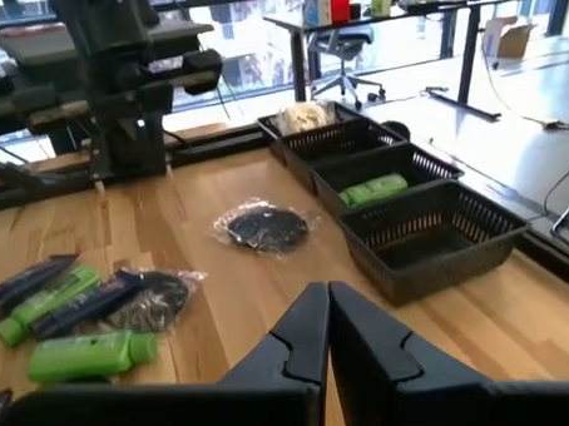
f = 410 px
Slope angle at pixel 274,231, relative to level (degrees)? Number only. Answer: 1
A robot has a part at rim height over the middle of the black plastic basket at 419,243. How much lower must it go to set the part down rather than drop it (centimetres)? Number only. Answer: 5
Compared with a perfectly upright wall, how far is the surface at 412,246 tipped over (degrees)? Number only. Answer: 87
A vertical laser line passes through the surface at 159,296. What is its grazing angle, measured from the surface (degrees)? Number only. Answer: 87
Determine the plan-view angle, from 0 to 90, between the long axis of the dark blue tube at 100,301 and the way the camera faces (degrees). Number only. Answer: 40
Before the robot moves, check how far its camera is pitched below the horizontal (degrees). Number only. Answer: 33
